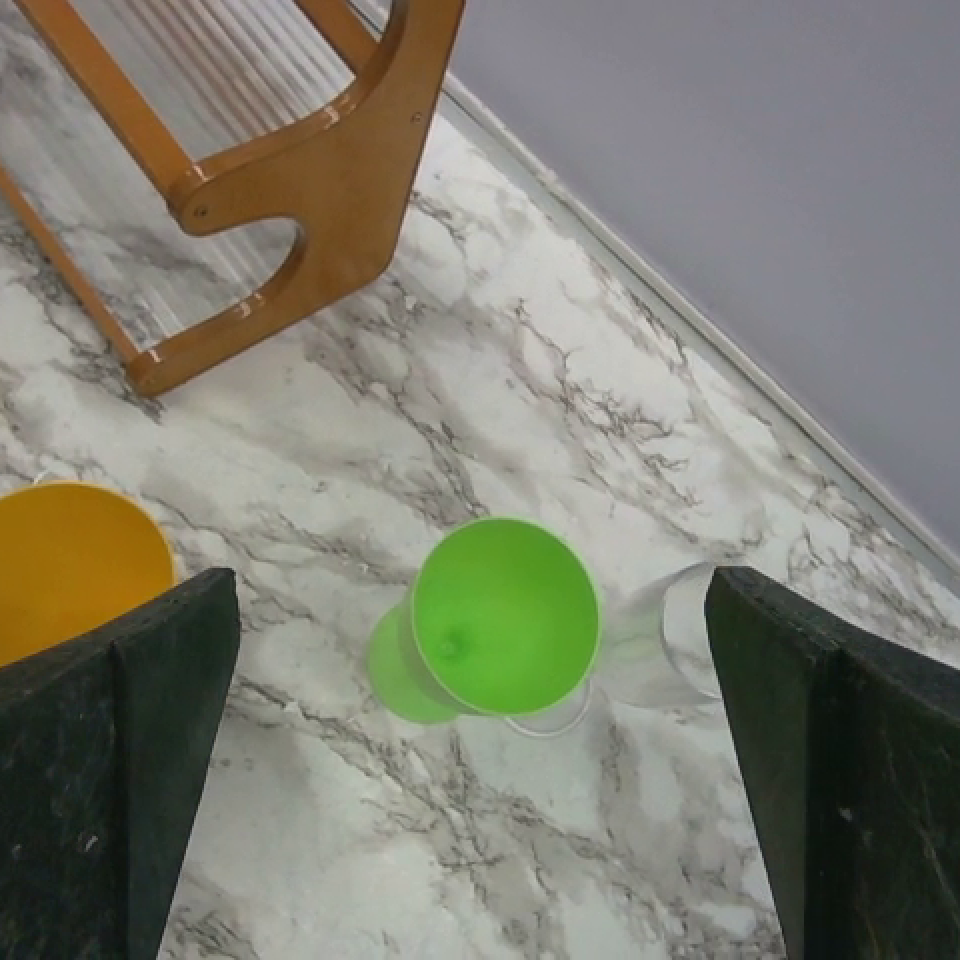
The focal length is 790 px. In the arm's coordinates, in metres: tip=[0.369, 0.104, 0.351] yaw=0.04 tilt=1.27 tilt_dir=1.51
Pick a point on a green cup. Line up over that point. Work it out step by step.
Green cup: at (491, 635)
Where the gripper would land: (315, 722)
Offset right in the picture ~ 0.081 m
Offset up in the picture ~ 0.040 m
Picture right, in the arm's axes = (cos(yaw), sin(yaw)) = (cos(0.04), sin(0.04)) = (0.999, 0.040)
Picture up, in the arm's axes = (-sin(yaw), cos(yaw)) = (-0.040, 0.999)
Move = offset right * picture right + offset up * picture up = 0.081 * (0.999, 0.040) + 0.040 * (-0.040, 0.999) = (0.079, 0.043) m
Target = tip + move = (0.369, 0.104) + (0.079, 0.043) = (0.448, 0.147) m
Length of the move = sqrt(0.079**2 + 0.043**2) = 0.090 m
Already lined up (within 0.02 m)? 0.090 >= 0.02, so no
